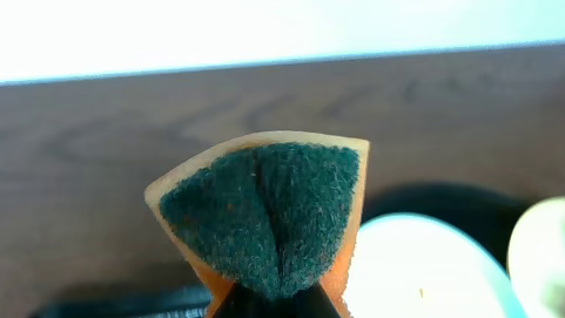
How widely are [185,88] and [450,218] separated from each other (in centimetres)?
33.8

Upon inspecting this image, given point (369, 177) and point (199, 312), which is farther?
point (369, 177)

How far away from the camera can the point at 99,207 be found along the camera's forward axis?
34.4 centimetres

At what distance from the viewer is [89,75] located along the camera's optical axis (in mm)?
433

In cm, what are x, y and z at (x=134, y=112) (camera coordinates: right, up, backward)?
(-16.5, 5.2, -42.0)

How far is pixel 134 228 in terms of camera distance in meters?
0.339

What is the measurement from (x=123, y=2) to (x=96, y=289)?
27.4 centimetres

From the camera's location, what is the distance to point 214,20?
1.423 ft

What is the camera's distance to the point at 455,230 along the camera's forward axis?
383mm

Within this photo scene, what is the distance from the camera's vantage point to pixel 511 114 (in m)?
0.572

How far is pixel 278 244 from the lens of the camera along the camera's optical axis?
8.3 cm

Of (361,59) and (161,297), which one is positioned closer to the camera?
(161,297)

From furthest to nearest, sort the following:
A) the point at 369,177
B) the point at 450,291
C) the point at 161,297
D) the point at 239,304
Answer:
the point at 369,177 → the point at 450,291 → the point at 161,297 → the point at 239,304

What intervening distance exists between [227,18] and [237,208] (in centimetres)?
39.8

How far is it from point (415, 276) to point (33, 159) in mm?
379

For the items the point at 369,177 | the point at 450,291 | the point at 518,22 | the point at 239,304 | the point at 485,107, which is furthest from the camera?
the point at 518,22

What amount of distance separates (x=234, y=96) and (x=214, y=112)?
37 millimetres

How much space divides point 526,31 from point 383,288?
597 millimetres

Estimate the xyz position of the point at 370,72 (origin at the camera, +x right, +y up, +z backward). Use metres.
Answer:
(0.129, 0.128, -0.561)

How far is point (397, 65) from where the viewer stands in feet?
1.927

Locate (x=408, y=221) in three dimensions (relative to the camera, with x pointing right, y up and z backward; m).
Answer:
(0.125, -0.062, -0.381)

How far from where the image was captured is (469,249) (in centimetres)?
37.6

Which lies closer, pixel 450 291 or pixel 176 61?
pixel 450 291
